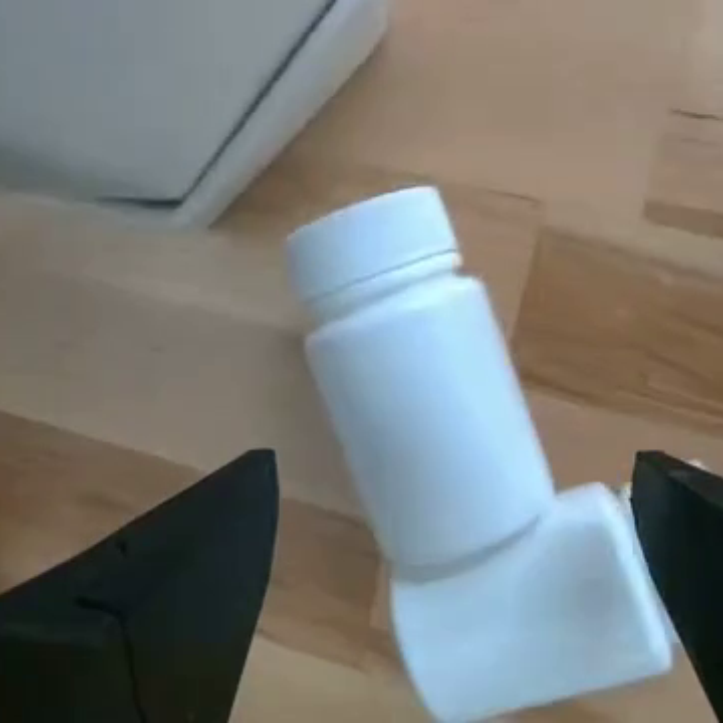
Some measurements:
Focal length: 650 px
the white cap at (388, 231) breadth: 0.6in
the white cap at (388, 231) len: 1.3in
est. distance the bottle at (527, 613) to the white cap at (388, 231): 3.1in
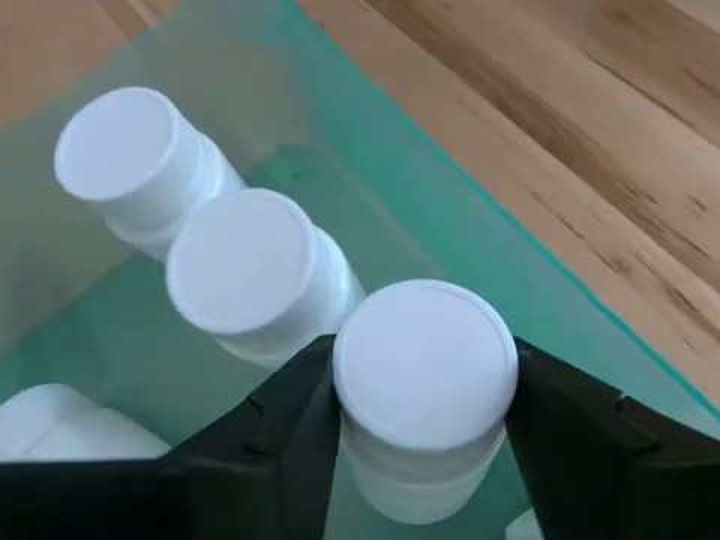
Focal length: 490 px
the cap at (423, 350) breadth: 1.3in
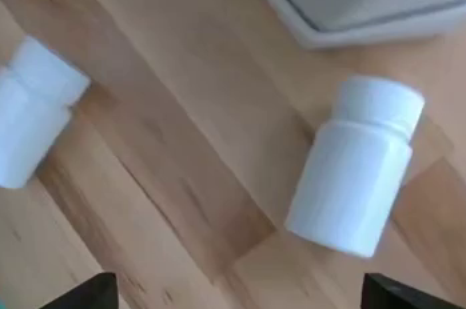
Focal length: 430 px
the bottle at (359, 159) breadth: 1.5in
